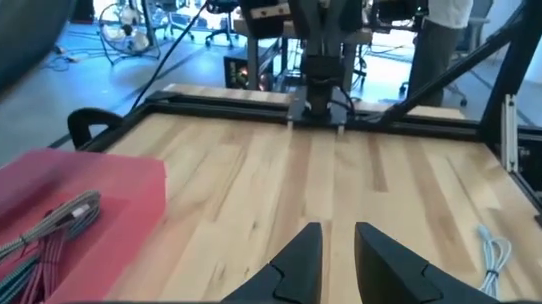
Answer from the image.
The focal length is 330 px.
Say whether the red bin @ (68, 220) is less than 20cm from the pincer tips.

nope

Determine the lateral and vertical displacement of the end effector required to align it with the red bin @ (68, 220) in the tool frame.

left by 28.5cm, down by 10.9cm

